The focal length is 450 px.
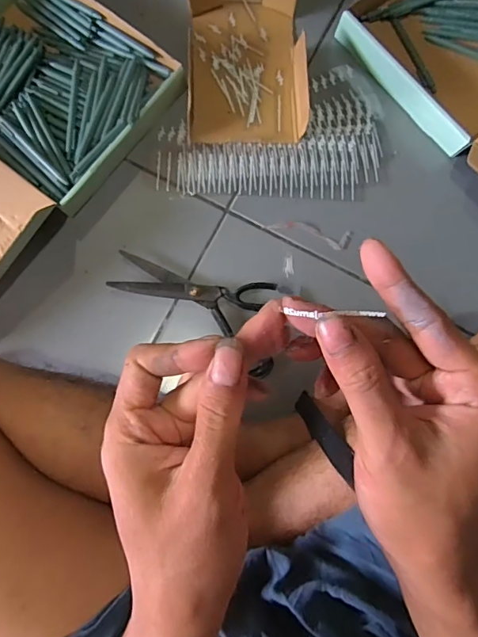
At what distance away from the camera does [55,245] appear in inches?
22.96

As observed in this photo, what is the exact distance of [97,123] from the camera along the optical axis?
0.571 m

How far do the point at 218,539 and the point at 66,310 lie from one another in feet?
1.470

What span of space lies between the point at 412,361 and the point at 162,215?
0.453 m

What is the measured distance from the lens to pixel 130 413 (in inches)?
8.51

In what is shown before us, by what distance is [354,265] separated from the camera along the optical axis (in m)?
0.606

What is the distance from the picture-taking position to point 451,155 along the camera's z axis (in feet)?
2.038

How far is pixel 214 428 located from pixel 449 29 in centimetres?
73.4

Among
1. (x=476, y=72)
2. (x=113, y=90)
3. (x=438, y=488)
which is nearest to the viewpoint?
(x=438, y=488)

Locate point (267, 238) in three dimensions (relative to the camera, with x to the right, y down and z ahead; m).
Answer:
(0.037, -0.110, 0.606)

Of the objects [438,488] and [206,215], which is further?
[206,215]

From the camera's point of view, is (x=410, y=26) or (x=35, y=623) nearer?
(x=35, y=623)

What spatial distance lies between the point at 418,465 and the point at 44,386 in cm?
34.6

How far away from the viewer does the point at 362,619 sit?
0.409 meters

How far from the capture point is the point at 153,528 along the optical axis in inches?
8.01

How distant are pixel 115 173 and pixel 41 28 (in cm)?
25.0

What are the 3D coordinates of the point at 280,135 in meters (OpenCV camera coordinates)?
(0.059, -0.261, 0.618)

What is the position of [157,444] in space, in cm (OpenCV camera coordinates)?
(-3.8, 5.7, 21.7)

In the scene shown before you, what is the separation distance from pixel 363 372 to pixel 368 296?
1.367 ft

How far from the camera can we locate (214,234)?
606 mm

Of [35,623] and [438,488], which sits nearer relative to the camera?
[438,488]

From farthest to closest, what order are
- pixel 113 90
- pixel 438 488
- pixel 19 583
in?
pixel 113 90, pixel 19 583, pixel 438 488

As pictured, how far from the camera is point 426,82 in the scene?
644 millimetres
